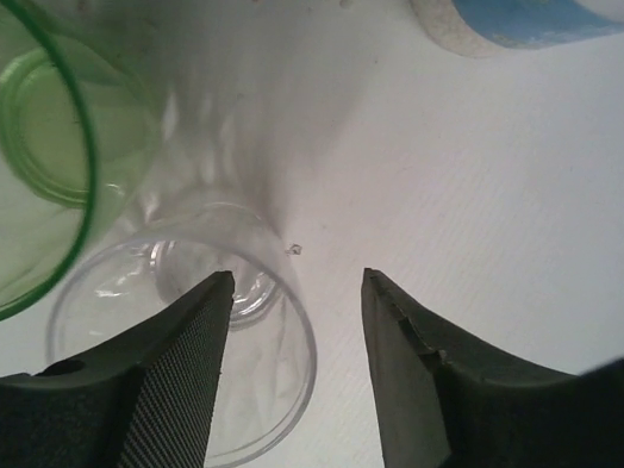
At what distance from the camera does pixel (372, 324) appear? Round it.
13cm

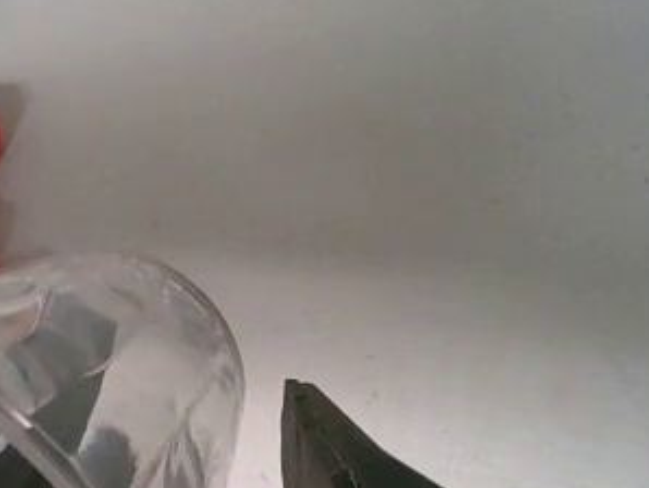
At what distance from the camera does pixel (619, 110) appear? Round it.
28cm

